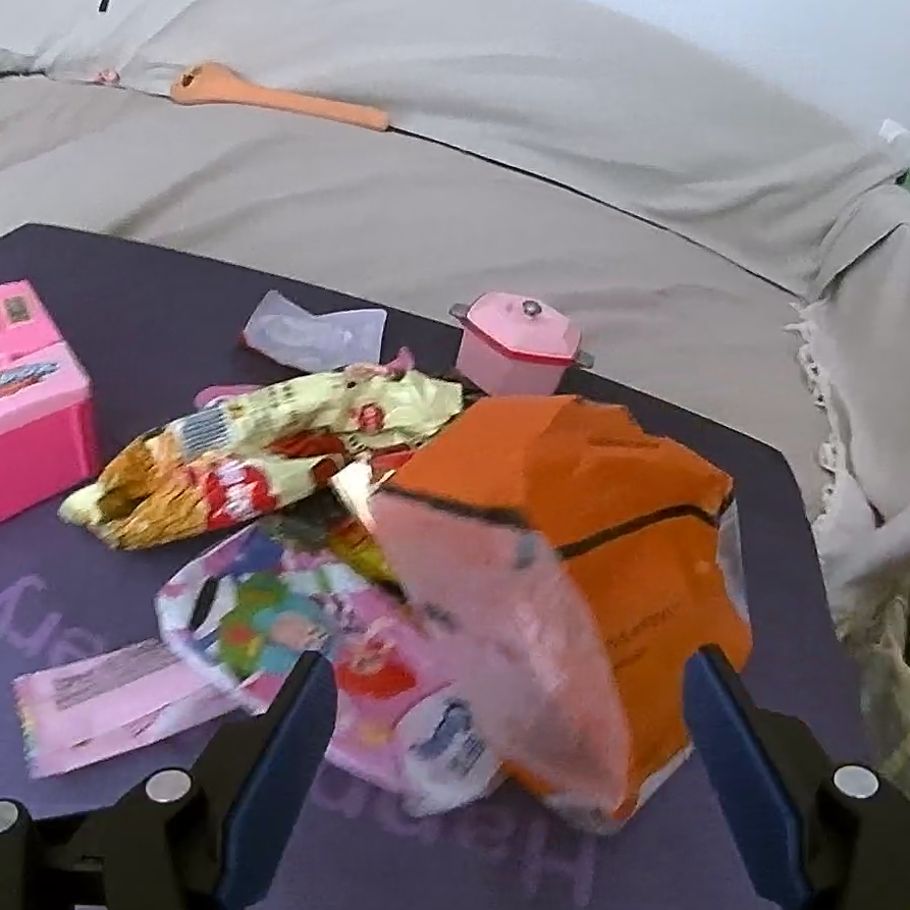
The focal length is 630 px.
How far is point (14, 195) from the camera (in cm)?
46.9
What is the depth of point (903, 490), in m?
0.417
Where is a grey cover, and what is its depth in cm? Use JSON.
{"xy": [409, 192], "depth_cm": 60.2}
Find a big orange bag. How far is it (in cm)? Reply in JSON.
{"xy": [616, 520], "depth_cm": 19.0}
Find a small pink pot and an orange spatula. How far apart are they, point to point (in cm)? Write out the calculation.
Small pink pot: pixel (519, 348), depth ≈ 31.9 cm
Orange spatula: pixel (279, 96), depth ≈ 76.9 cm
Offset across the image ≈ 65.8 cm
Depth offset = 76.9 − 31.9 = 45.0 cm
Straight-line distance = √(offset across the image² + depth offset²) = √(65.8² + 45.0²) = 79.7 cm
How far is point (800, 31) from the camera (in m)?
0.759
